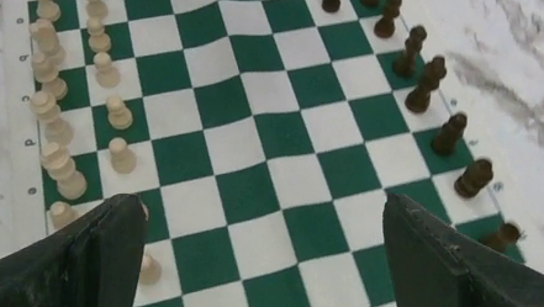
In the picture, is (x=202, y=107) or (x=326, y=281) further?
(x=202, y=107)

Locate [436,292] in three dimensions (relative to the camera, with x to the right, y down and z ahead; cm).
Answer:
(3.0, 2.5, 9.6)

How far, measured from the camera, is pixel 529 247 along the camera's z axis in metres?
0.357

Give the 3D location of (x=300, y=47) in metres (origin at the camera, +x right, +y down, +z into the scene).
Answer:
(0.023, -0.084, 0.423)

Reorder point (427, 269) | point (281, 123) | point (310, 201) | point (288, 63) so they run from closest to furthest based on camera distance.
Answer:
point (427, 269) → point (310, 201) → point (281, 123) → point (288, 63)

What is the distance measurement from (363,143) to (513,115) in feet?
0.408

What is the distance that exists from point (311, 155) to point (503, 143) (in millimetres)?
146

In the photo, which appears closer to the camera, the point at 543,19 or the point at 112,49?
the point at 112,49

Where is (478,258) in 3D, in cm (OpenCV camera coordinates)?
(3.7, 1.9, 9.5)

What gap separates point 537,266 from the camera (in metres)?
0.351

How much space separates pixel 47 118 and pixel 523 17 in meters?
0.392

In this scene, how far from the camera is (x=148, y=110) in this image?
0.387m

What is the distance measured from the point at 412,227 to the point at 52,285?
0.071 metres

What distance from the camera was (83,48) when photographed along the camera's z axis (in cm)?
40.9

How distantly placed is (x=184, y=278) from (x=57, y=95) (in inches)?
6.39

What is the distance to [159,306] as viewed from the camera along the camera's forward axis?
325 mm

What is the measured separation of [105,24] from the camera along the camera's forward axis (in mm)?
421

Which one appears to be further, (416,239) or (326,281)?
(326,281)

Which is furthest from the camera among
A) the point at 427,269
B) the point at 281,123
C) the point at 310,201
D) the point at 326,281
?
the point at 281,123

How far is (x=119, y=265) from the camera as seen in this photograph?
12.5 centimetres

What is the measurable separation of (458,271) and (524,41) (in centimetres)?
41.6

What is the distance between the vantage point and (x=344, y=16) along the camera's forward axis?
441 millimetres

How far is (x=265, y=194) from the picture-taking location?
0.361m
